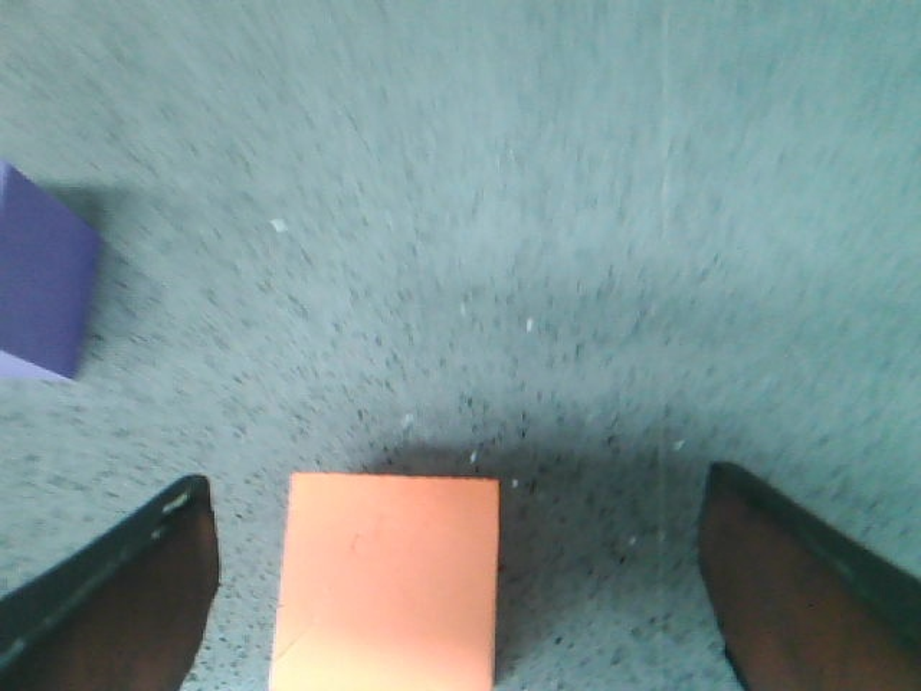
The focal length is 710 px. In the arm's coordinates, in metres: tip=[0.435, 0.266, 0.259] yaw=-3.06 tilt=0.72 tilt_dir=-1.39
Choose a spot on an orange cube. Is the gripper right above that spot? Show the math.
Orange cube: pixel (390, 577)
Where the gripper would land: (498, 550)
Offset right in the image ≈ -0.029 m
Offset up in the image ≈ -0.006 m
Image right, in the arm's axes = (cos(yaw), sin(yaw)) = (cos(-3.06), sin(-3.06)) = (-0.997, -0.082)
Image up, in the arm's axes = (-sin(yaw), cos(yaw)) = (0.082, -0.997)
Move = offset right * image right + offset up * image up = -0.029 * (-0.997, -0.082) + (-0.006) * (0.082, -0.997) = (0.028, 0.008) m
Target = tip + move = (0.435, 0.266) + (0.028, 0.008) = (0.463, 0.274) m
Distance to move = sqrt(0.028^2 + 0.008^2) = 0.029 m
Lined up (within 0.02 m)? 0.029 >= 0.02, so no
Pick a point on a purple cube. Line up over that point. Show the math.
Purple cube: pixel (41, 288)
Where the gripper would land: (498, 550)
Offset right in the image ≈ -0.156 m
Offset up in the image ≈ 0.092 m
Image right, in the arm's axes = (cos(yaw), sin(yaw)) = (cos(-3.06), sin(-3.06)) = (-0.997, -0.082)
Image up, in the arm's axes = (-sin(yaw), cos(yaw)) = (0.082, -0.997)
Move = offset right * image right + offset up * image up = -0.156 * (-0.997, -0.082) + 0.092 * (0.082, -0.997) = (0.163, -0.079) m
Target = tip + move = (0.435, 0.266) + (0.163, -0.079) = (0.598, 0.187) m
Distance to move = sqrt(0.163^2 + (-0.079)^2) = 0.181 m
Lined up before the move (within 0.02 m)? 0.181 >= 0.02, so no
